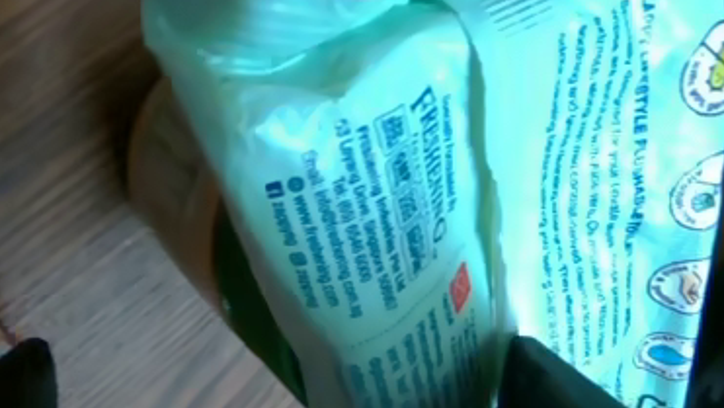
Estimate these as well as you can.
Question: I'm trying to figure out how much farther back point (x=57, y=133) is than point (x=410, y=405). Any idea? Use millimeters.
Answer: 67 mm.

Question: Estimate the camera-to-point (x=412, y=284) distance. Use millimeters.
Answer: 71 mm.

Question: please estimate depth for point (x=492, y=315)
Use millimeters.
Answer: 83 mm.

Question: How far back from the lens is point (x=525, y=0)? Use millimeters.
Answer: 62 mm.

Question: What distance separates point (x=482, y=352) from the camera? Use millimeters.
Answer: 84 mm.

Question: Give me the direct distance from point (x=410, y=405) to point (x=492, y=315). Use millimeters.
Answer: 15 mm.

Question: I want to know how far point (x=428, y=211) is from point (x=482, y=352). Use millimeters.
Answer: 26 mm.

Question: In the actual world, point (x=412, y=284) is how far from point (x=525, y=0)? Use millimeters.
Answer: 31 mm.

